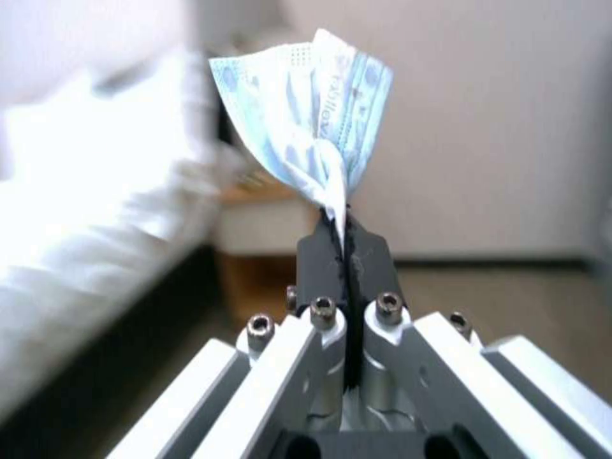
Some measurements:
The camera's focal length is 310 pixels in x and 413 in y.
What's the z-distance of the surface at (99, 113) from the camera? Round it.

approx. 144 cm

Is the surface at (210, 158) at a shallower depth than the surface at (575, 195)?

no

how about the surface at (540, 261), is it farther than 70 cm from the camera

yes

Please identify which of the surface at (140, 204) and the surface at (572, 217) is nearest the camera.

the surface at (140, 204)

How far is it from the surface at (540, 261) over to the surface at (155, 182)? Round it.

approx. 129 cm

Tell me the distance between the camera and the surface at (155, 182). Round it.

approx. 88 cm

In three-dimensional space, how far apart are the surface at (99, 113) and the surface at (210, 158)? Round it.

approx. 64 cm

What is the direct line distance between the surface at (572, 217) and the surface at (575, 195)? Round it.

approx. 6 cm

